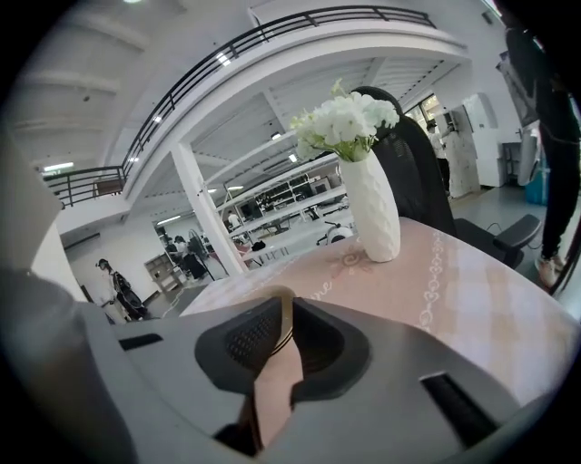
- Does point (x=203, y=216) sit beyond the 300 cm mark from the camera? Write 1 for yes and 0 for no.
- 0
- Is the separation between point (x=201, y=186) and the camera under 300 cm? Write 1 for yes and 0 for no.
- 1
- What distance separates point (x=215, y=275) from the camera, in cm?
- I'd say 301.5 cm.
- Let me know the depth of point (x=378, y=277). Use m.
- I'd estimate 0.189 m.
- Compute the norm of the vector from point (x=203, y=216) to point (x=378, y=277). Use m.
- That's roughly 2.109 m.
